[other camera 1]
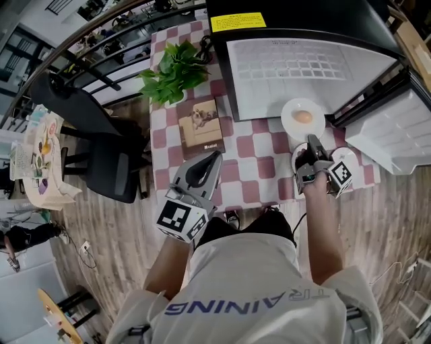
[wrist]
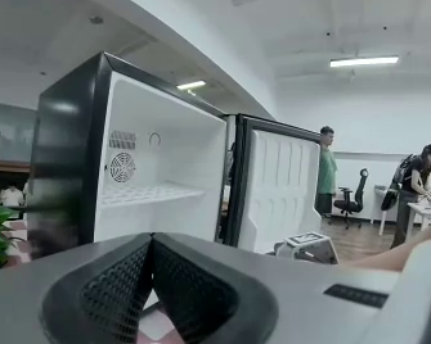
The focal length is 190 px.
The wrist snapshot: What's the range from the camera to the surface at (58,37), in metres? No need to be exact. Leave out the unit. 2.0
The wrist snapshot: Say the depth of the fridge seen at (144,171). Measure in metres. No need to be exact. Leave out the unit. 0.6
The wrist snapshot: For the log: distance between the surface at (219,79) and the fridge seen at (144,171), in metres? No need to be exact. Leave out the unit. 2.2
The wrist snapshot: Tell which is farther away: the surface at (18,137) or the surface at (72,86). surface at (18,137)
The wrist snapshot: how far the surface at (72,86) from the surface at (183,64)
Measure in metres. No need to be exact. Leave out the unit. 4.1
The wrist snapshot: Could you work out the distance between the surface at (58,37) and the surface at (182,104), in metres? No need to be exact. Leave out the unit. 3.6
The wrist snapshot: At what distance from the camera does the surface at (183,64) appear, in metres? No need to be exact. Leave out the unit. 3.7
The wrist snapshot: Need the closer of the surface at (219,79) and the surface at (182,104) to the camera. surface at (182,104)
